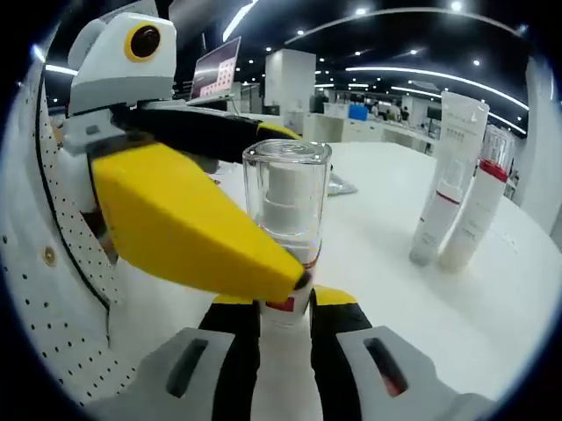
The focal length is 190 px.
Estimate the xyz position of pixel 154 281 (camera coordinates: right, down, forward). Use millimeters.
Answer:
(-156, 91, 170)

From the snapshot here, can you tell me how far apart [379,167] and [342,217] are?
35.0 centimetres

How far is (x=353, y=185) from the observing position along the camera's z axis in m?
0.411

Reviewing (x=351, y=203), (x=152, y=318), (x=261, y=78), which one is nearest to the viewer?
(x=152, y=318)

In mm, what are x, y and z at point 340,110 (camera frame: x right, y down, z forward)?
(1047, -1793, 3041)

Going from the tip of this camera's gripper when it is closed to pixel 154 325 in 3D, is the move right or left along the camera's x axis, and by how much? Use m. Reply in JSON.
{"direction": "left", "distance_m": 0.142}

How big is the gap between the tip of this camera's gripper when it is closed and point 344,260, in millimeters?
110

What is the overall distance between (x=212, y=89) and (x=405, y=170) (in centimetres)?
99.0

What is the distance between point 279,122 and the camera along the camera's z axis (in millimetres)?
2118

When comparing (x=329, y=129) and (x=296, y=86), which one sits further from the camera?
(x=296, y=86)

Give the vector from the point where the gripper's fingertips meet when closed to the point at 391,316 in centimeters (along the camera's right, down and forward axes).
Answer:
(9.9, 5.8, 1.6)

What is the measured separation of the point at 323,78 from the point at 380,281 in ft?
23.007

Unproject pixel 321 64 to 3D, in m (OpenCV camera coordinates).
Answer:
(1.256, -4.766, 4.791)

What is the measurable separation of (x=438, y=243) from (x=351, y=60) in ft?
20.525

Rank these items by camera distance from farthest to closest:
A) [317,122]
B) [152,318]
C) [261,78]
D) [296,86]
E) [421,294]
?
[261,78] > [296,86] > [317,122] > [421,294] > [152,318]

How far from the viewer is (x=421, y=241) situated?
199 millimetres

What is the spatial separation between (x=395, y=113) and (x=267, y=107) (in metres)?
3.965

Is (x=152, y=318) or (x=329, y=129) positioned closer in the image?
(x=152, y=318)

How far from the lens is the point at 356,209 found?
0.321 m

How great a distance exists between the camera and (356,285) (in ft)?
0.603

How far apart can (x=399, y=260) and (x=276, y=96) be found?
5.274 m

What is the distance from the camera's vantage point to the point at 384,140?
2468mm

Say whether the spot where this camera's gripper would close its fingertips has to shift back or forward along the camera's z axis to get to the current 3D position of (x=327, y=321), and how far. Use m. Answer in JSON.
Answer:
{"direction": "back", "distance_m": 0.051}

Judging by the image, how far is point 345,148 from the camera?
0.733 metres

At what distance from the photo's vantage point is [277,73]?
410.0 cm

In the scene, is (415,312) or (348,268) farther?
(348,268)

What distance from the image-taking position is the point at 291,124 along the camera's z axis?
4567mm
